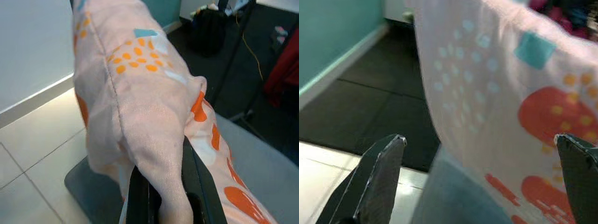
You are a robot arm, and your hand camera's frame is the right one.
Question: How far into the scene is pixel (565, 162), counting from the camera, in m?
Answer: 0.097 meters

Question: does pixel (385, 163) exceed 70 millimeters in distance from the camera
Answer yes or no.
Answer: Yes

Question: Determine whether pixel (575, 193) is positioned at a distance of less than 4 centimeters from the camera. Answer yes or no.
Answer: No

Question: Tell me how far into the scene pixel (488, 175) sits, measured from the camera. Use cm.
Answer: 32.6 centimeters

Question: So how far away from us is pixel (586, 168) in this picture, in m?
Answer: 0.081 meters

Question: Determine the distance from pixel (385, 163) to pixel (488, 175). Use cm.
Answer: 25.8 centimeters

